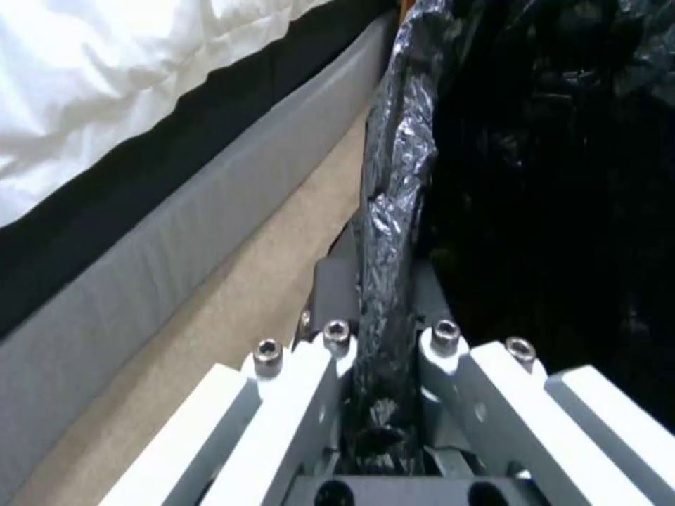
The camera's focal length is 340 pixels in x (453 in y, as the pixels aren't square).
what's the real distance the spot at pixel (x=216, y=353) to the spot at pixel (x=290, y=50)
about 530 millimeters
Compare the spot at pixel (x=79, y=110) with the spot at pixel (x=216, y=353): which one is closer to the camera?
the spot at pixel (x=79, y=110)
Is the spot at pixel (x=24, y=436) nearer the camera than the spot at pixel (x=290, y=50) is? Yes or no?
yes
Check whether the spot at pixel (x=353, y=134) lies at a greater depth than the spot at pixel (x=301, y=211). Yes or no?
yes
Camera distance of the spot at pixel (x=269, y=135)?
about 765 millimeters
